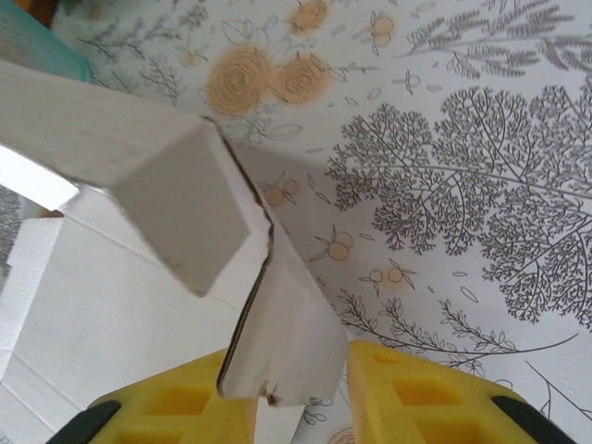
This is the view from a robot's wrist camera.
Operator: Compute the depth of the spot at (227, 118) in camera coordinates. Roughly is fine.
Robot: The range from the camera to the spot at (227, 118) is 220 millimetres.
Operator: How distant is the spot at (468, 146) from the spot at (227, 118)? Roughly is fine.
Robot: The spot at (468, 146) lies at a distance from the spot at (227, 118) of about 137 millimetres.
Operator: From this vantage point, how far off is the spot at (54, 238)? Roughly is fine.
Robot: The camera is separated from the spot at (54, 238) by 259 millimetres.
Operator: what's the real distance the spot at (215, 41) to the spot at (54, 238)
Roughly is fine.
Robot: The spot at (54, 238) lies at a distance from the spot at (215, 41) of about 180 millimetres.
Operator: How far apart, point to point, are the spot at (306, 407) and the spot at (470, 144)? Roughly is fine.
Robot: The direct distance between the spot at (306, 407) and the spot at (470, 144) works out to 151 millimetres.
